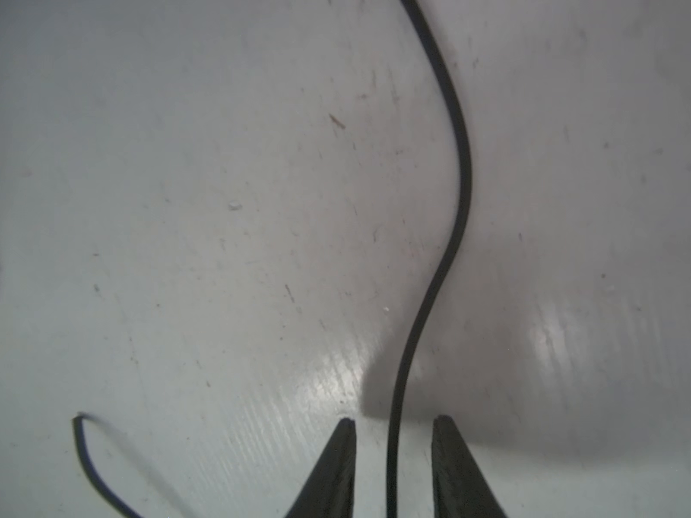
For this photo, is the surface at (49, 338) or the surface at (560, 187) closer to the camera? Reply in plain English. The surface at (560, 187).
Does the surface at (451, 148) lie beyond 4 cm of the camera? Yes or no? yes
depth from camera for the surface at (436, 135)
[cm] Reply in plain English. Estimated at 7.9 cm.
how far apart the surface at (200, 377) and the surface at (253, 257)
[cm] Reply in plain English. My estimate is 5.7 cm.
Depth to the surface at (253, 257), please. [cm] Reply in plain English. 10.6 cm or so.
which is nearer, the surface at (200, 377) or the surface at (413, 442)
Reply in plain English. Should be the surface at (413, 442).
